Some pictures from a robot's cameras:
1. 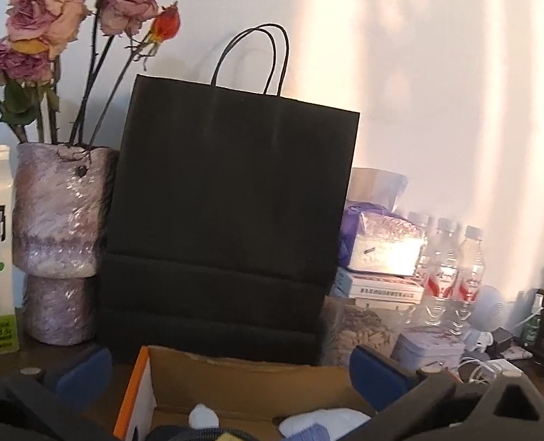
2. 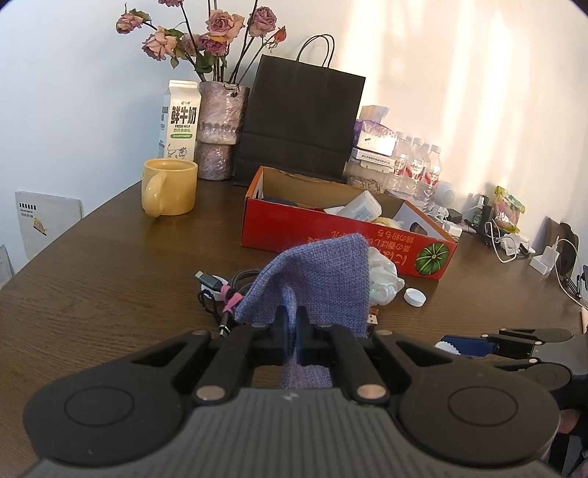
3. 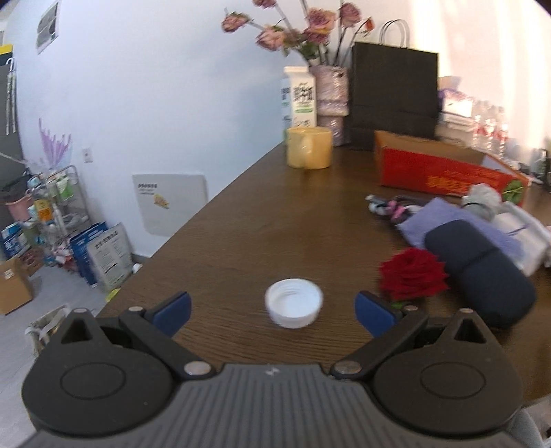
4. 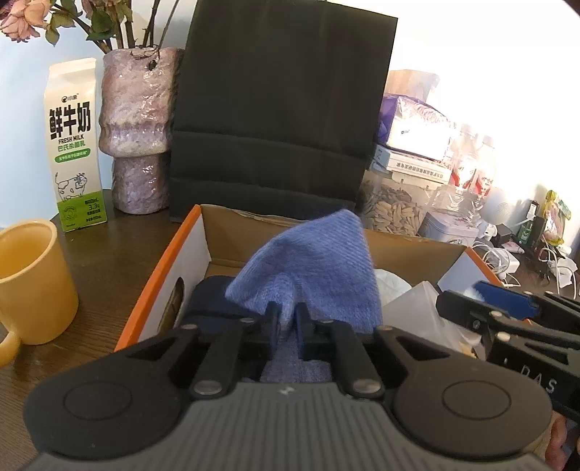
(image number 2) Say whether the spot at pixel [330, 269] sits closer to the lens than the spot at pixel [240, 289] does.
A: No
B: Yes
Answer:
B
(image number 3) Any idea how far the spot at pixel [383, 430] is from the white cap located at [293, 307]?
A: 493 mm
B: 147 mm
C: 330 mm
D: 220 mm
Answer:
B
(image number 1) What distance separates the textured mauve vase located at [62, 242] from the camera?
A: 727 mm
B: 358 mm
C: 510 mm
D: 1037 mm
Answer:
B
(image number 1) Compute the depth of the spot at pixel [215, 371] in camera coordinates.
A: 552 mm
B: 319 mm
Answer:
B
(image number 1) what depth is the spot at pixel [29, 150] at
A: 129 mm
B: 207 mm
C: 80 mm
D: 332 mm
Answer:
D
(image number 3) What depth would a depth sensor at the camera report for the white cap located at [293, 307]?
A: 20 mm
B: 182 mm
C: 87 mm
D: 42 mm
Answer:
B
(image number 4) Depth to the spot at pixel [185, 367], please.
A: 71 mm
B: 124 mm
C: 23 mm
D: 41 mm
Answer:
A
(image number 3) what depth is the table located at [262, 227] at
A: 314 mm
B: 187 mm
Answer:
A
